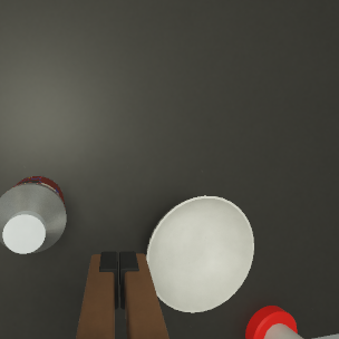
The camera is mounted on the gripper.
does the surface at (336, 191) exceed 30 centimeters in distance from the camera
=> yep
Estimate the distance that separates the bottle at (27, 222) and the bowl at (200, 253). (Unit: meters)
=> 0.288
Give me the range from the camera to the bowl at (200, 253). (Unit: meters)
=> 0.393
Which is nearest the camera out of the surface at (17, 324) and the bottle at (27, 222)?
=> bottle at (27, 222)
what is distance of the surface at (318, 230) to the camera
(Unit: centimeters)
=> 50.4
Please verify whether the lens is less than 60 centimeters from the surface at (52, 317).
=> yep
